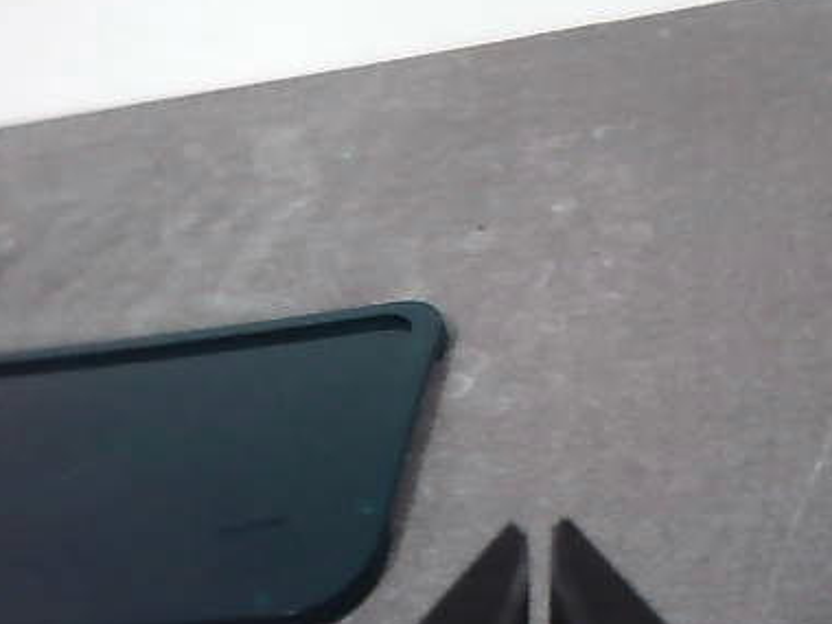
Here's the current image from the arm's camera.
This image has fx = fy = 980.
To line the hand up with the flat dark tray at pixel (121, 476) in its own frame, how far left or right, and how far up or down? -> 14.8cm to the left / 10.8cm down.
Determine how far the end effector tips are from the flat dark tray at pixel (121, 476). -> About 27.5cm.
